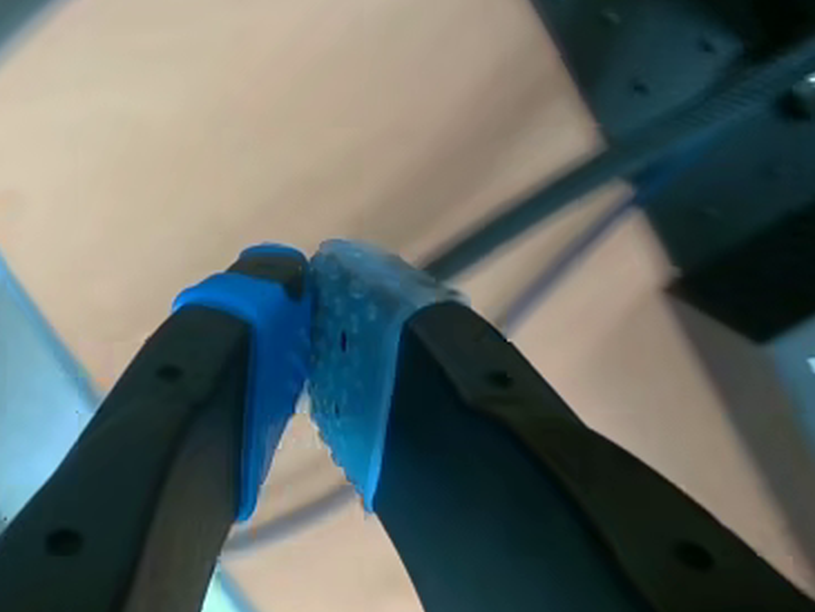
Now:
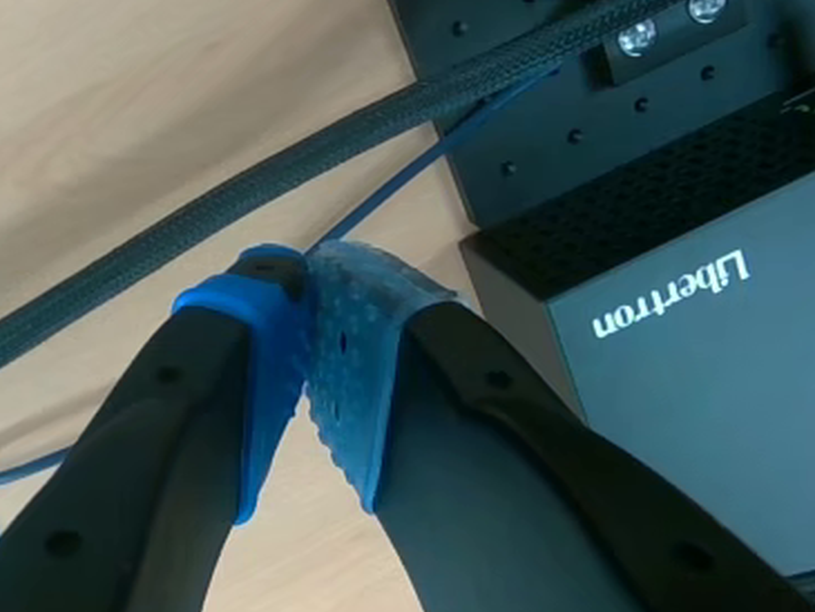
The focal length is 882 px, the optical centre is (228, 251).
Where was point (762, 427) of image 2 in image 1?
out of view
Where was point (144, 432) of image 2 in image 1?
on the gripper
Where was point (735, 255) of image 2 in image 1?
out of view
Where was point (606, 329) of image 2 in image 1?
out of view
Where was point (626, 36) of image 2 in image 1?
out of view
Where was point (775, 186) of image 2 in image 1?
out of view
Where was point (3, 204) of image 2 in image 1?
hidden
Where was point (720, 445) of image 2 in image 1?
out of view
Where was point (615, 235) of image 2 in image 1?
out of view
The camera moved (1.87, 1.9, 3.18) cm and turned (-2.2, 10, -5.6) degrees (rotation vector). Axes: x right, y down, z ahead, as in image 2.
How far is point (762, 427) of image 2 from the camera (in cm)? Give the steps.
Match in image 1: out of view, so can't triangulate
Estimated depth ≈ 31.8 cm
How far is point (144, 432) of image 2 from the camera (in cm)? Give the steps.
Match in image 1: it moves with the camera, so can't triangulate
Estimated depth ≈ 8.3 cm
